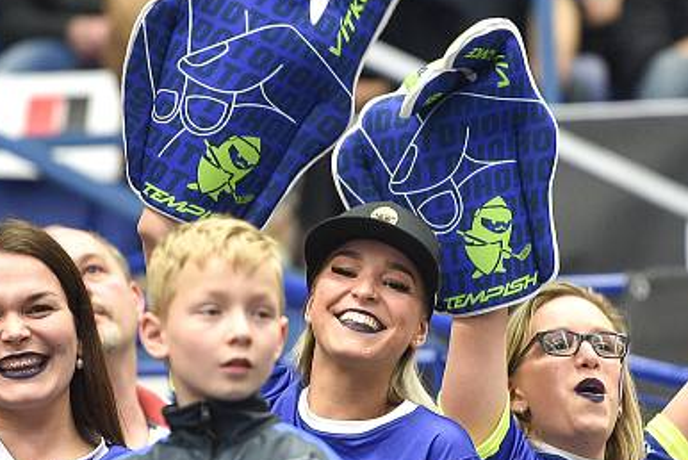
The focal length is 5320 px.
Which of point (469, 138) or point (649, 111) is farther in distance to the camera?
point (649, 111)

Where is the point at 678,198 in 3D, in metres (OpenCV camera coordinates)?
(0.93, -0.09, 14.80)

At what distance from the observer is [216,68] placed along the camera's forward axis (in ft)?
32.9

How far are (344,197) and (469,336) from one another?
58 cm

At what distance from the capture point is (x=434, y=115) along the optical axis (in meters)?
9.52

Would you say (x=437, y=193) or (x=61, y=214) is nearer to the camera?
(x=437, y=193)

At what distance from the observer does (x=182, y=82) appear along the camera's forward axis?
1008 centimetres

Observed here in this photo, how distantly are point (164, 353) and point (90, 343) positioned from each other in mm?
816

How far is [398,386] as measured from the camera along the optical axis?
9.31 metres

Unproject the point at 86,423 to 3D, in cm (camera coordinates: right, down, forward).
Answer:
(-45, 34, 939)

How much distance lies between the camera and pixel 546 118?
943 cm

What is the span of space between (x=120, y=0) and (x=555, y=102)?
4.43ft

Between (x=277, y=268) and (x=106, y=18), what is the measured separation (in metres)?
8.21

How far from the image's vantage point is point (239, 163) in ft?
33.0

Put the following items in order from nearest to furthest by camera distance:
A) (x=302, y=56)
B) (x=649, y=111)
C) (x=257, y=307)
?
(x=257, y=307) → (x=302, y=56) → (x=649, y=111)

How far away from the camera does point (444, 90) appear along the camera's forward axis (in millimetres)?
9474

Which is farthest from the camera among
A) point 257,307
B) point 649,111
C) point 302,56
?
point 649,111

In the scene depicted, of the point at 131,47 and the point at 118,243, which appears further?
the point at 118,243

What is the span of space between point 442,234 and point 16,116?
735 cm

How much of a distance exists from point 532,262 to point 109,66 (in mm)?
7007

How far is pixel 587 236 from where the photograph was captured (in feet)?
49.9

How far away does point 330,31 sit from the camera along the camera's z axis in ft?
33.0

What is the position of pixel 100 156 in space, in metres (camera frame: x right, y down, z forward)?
(-0.78, -0.24, 17.00)
